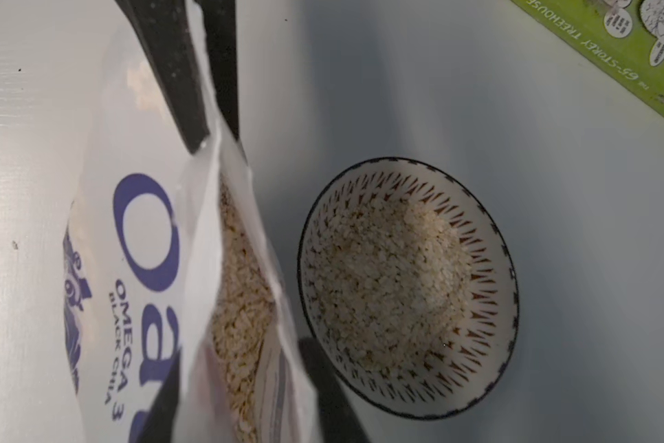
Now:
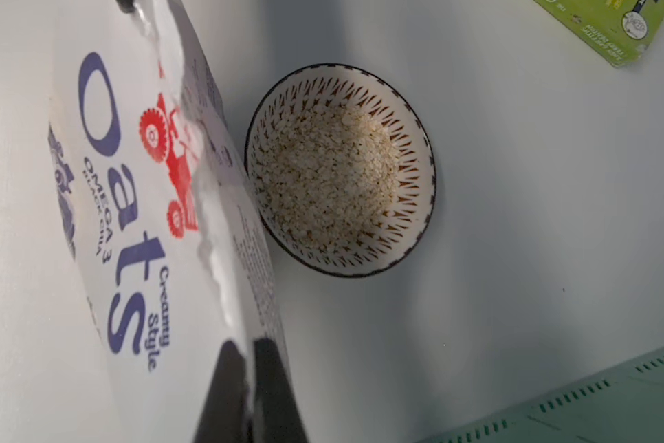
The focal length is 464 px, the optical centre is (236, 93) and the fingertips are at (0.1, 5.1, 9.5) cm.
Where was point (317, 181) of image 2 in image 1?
[378, 294]
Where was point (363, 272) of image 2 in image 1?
[437, 412]
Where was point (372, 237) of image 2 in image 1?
[443, 361]
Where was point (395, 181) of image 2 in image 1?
[467, 293]
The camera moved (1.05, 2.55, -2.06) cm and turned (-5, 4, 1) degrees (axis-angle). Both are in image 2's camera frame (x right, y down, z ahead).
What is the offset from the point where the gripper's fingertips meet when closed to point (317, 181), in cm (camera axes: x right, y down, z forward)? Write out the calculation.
In image 1: (378, 294)
Lens distortion: small, but non-square pixels can throw off triangulation
Depth ≈ 29.0 cm
Right of the camera ≈ 5.0 cm
Down from the camera ≈ 5.1 cm
Offset = (right, down, depth) - fingertips = (5.0, 5.1, 29.0) - (0.1, 5.1, 9.5) = (4.9, 0.0, 19.5) cm
Between the fingers? no
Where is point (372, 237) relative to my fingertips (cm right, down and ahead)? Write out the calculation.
In image 1: (443, 361)
Lens distortion: small, but non-square pixels can throw off triangulation
Depth ≈ 29.0 cm
Right of the camera ≈ 8.5 cm
Down from the camera ≈ 8.4 cm
Offset = (right, down, depth) - fingertips = (8.5, 8.4, 29.0) - (0.1, 5.1, 9.5) = (8.4, 3.3, 19.5) cm
Between the fingers? no
